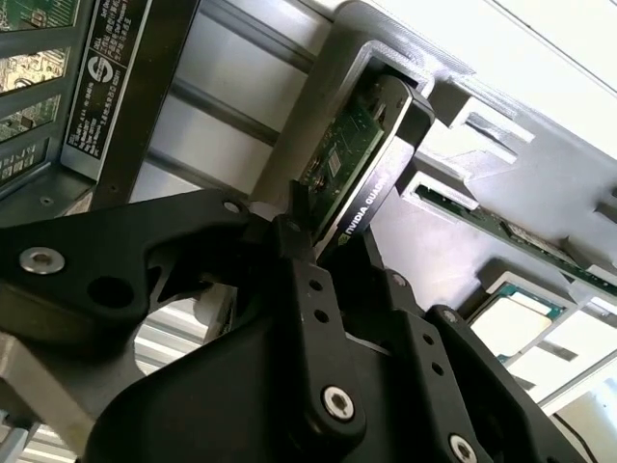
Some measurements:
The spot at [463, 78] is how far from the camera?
6.7 inches.
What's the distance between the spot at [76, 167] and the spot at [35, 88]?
2.0 inches.
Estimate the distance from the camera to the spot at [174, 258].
3.8 inches.
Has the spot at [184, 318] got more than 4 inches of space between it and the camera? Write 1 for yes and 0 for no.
1
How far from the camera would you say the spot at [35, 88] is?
5.3 inches.
